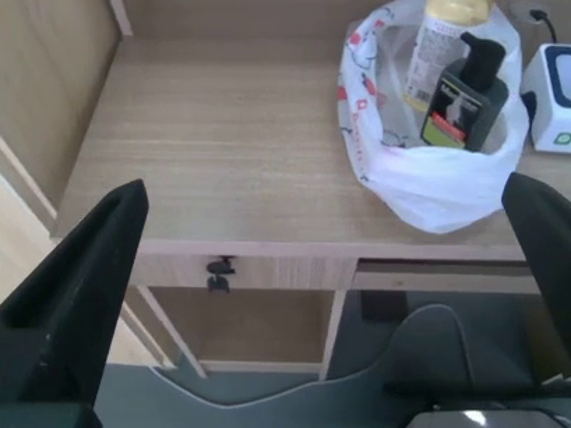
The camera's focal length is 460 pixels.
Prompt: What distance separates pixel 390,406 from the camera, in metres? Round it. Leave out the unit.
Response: 1.05

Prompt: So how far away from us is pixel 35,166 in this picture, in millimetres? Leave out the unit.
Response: 490

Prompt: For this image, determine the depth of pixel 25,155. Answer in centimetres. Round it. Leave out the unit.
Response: 47

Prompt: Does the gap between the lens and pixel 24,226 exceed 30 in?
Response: Nope.

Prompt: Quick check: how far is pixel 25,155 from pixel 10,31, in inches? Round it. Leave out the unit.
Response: 5

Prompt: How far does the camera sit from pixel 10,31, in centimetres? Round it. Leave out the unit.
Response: 44

